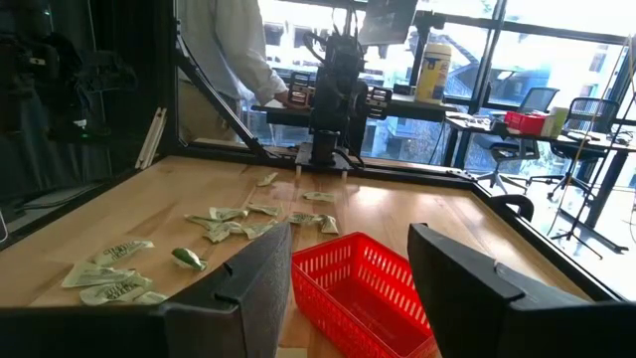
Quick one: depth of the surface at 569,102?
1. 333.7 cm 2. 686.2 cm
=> 1
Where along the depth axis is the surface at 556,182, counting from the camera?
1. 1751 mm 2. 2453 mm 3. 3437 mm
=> 3
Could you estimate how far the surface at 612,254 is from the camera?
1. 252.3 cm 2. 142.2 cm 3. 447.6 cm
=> 1
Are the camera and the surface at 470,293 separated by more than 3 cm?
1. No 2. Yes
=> 2
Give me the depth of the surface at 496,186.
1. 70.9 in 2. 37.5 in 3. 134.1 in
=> 3
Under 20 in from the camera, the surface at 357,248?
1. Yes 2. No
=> 1
